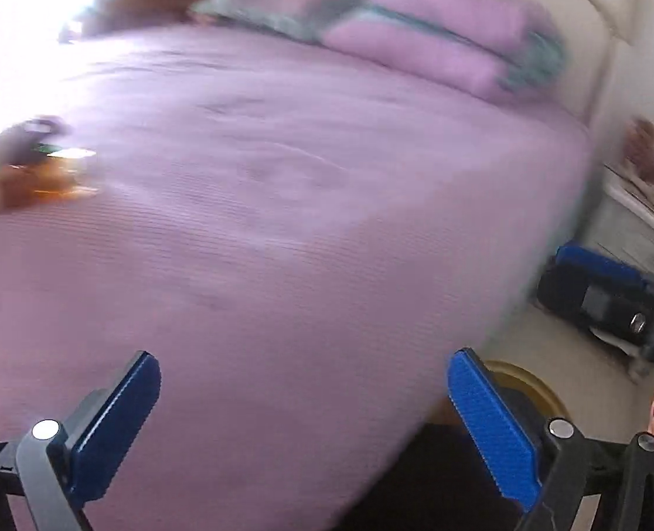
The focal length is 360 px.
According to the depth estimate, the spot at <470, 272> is 270 mm from the camera.
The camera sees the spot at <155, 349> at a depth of 148 mm.
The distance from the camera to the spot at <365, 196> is 291 mm.
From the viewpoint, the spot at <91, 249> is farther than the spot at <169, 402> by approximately 52 mm.
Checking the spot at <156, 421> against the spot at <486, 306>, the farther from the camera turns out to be the spot at <486, 306>.
